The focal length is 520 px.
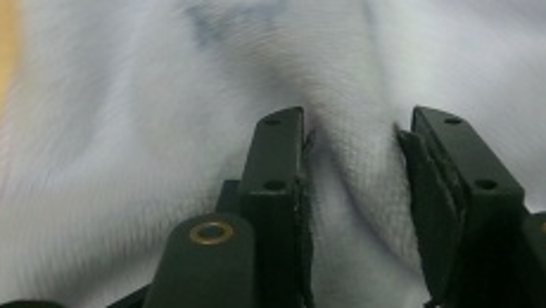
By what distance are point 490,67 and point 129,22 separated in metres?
0.104

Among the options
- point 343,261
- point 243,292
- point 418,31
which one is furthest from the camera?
point 418,31

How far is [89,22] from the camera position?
6.08 inches

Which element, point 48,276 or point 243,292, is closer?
point 243,292

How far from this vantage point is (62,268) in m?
0.120

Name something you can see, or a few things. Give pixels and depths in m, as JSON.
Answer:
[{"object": "towel", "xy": [532, 55], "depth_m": 0.133}]

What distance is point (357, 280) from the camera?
4.45 inches

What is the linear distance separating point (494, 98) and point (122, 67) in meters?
0.102

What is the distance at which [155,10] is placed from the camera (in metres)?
0.156

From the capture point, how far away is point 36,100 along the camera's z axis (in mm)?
143

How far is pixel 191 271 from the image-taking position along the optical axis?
2.70 inches

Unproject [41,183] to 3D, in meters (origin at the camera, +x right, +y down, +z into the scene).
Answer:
(-0.057, 0.007, 0.134)

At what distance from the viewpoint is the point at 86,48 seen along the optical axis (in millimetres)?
151

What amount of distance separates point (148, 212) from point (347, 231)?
0.046 metres

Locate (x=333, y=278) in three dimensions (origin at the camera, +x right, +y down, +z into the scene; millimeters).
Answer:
(14, 28, 114)

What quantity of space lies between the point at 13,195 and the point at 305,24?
84 millimetres

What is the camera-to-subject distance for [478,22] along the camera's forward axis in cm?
14.1
